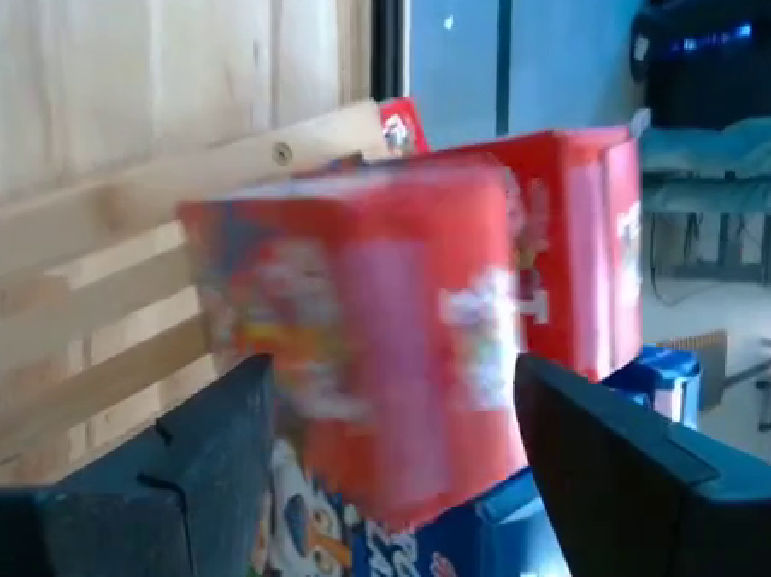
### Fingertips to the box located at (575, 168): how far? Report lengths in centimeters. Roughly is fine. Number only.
7

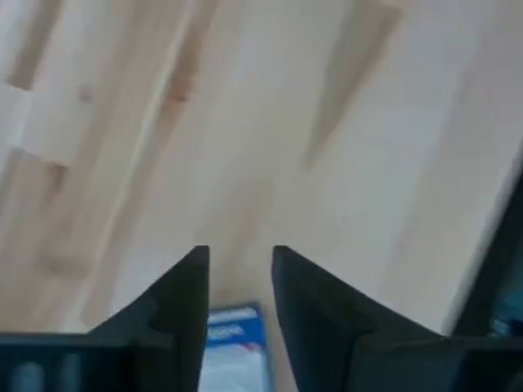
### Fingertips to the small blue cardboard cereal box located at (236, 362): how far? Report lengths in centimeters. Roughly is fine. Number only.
13

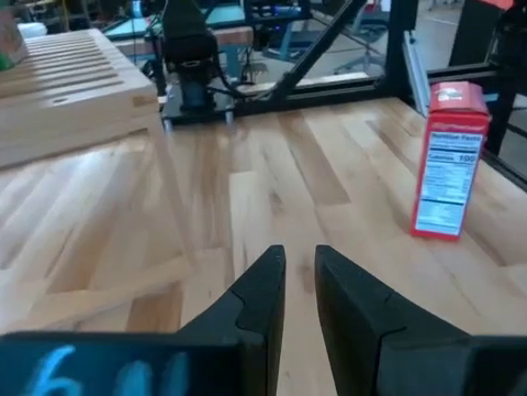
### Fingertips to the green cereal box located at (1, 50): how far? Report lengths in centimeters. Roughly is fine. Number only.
35

